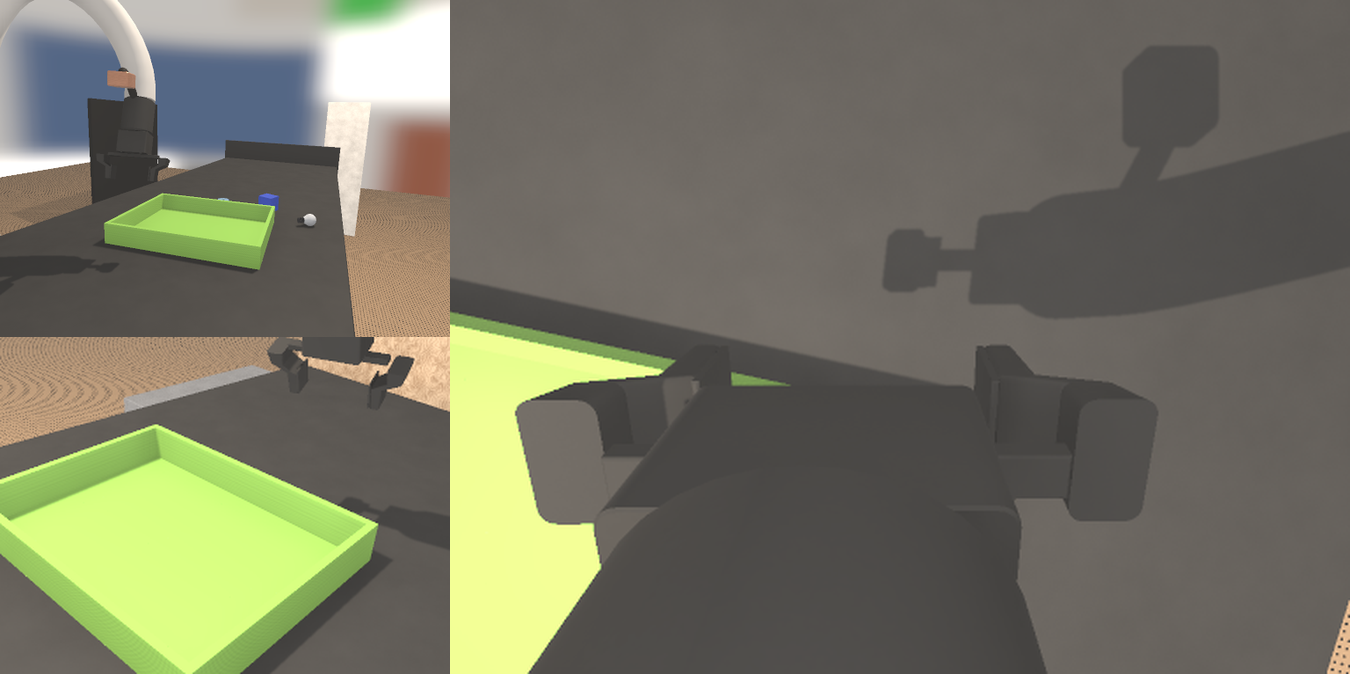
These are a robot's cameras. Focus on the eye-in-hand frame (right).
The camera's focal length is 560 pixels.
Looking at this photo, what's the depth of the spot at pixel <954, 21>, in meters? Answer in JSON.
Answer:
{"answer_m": 0.299}
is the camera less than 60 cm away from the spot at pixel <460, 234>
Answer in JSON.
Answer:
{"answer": true}
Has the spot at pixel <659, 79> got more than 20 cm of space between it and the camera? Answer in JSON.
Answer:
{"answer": true}
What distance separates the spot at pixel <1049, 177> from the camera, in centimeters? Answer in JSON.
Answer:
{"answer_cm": 30.2}
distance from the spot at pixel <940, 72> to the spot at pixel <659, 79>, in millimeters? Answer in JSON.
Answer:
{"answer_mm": 147}
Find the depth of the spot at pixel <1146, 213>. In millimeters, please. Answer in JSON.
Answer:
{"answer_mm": 305}
